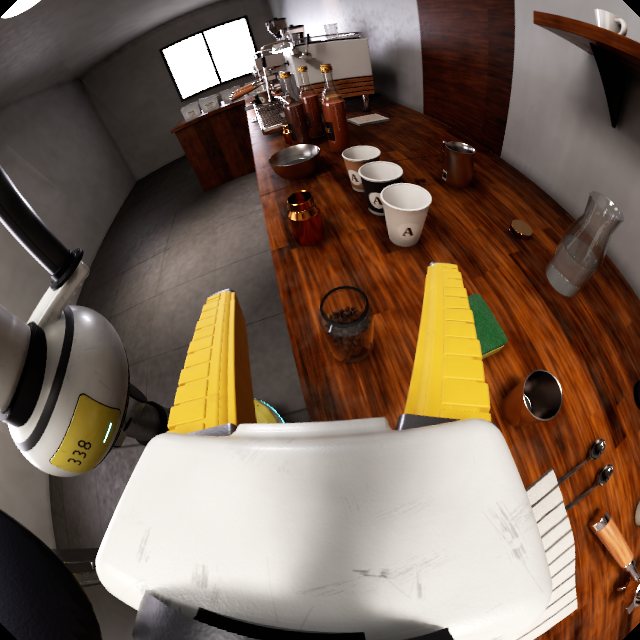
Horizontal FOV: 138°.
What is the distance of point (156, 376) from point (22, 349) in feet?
4.929

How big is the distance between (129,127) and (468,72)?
217.42 inches

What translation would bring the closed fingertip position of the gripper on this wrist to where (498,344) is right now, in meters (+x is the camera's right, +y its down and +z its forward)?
(0.249, 0.052, 0.154)

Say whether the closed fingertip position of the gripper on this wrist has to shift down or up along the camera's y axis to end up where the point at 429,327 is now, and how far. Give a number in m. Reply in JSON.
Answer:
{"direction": "down", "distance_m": 0.020}

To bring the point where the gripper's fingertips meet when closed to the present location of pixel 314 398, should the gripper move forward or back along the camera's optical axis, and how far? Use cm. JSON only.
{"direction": "forward", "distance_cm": 20.1}

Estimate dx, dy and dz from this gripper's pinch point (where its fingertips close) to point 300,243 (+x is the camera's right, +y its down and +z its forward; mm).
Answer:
(-47, -139, 359)

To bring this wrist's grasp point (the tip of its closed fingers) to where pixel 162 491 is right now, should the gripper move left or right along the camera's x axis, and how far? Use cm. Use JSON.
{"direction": "left", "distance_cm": 3.9}

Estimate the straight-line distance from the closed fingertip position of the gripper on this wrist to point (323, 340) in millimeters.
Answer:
252

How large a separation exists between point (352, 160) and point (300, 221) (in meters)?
0.214

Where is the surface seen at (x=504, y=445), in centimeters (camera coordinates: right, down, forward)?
(3.5, 2.4, 3.8)

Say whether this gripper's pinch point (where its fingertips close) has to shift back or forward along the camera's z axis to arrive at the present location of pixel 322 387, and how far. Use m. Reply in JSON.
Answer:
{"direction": "forward", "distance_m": 0.207}

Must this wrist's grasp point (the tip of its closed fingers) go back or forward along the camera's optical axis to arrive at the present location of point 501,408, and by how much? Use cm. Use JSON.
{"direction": "forward", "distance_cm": 13.6}

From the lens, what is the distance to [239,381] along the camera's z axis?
96 millimetres

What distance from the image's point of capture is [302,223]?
18.71 inches

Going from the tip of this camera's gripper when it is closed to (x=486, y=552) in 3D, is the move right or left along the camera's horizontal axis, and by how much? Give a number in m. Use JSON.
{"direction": "right", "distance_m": 0.017}

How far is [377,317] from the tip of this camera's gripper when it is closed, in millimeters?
265

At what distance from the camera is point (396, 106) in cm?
102.8

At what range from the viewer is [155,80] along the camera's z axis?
2.596 metres

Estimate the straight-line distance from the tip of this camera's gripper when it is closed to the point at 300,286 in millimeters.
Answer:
318

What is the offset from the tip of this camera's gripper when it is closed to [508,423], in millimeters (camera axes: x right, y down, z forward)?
(257, 162, 119)
